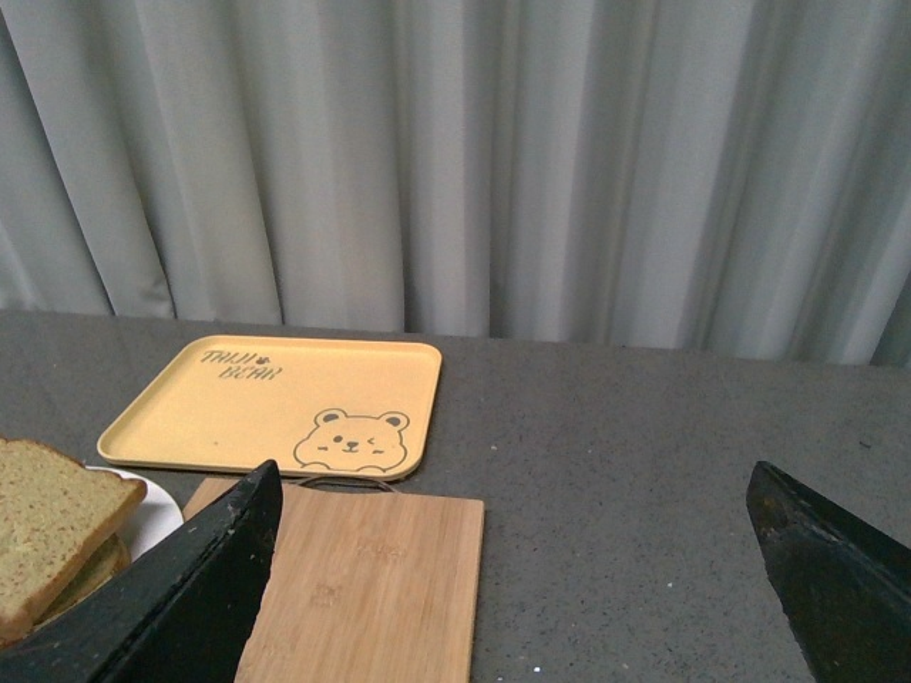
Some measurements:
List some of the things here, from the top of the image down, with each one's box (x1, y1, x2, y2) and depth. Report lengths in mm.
- gray curtain: [0, 0, 911, 366], 600 mm
- yellow tray: [98, 336, 441, 480], 591 mm
- bread slice: [0, 438, 147, 642], 373 mm
- white plate: [87, 467, 184, 561], 422 mm
- wooden cutting board: [236, 484, 484, 683], 384 mm

